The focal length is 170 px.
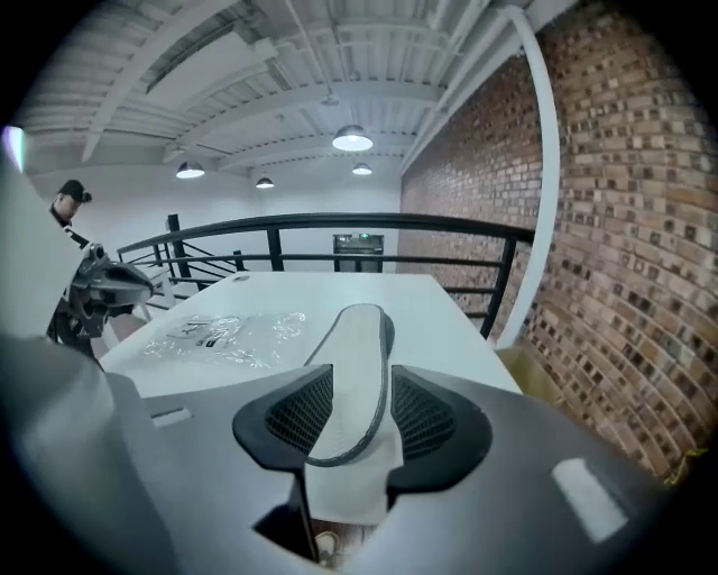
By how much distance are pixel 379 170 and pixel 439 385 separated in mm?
6266

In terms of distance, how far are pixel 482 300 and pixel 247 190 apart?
6.91 meters

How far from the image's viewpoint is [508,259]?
2.757 feet

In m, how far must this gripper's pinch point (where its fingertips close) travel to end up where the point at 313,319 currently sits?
0.26

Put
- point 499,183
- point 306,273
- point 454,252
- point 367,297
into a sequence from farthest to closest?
point 454,252 → point 499,183 → point 306,273 → point 367,297

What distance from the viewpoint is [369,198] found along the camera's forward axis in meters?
5.39

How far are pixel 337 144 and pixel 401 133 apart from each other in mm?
2631

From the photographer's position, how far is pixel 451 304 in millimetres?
400

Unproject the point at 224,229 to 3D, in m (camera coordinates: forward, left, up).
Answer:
(0.878, 0.879, 0.340)

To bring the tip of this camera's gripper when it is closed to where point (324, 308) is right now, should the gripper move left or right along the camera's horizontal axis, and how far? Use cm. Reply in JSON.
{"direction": "left", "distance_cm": 8.2}

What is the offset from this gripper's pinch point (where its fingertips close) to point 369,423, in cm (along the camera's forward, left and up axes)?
(4.2, -1.5, -9.7)

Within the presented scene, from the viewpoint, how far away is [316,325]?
332mm

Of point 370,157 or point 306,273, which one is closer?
point 306,273

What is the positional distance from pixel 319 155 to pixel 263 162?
1.90 meters

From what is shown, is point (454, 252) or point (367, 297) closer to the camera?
point (367, 297)

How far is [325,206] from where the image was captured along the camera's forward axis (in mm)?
5378

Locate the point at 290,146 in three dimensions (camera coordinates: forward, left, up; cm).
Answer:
(342.8, 184.9, 348.7)

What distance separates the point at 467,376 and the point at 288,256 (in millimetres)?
994

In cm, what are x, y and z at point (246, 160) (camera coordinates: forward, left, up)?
(346.0, 317.2, 335.7)

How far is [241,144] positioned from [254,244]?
2840mm

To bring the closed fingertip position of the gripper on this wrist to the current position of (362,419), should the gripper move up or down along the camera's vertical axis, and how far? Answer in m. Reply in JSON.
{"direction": "down", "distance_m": 0.094}

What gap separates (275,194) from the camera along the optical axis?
5.08 meters

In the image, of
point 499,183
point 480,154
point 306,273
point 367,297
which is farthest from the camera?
point 480,154

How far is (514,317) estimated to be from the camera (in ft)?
2.65

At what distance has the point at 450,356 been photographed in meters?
0.25

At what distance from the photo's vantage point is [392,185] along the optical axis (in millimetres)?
5256

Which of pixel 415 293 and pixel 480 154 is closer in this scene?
pixel 415 293
